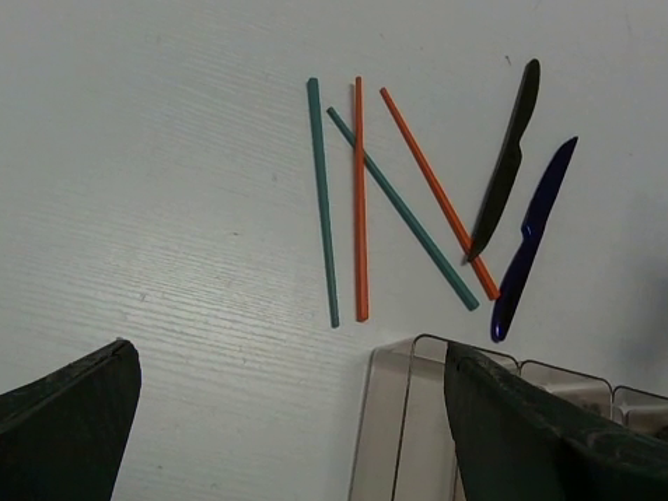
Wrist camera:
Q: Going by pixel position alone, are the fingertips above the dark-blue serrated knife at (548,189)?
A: No.
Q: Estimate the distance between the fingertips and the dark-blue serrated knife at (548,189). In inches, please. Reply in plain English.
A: 15.6 inches, roughly.
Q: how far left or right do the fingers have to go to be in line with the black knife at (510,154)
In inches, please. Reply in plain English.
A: Approximately 6.8 inches right.
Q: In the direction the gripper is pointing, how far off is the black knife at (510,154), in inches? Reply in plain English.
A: That'd be 11.9 inches.
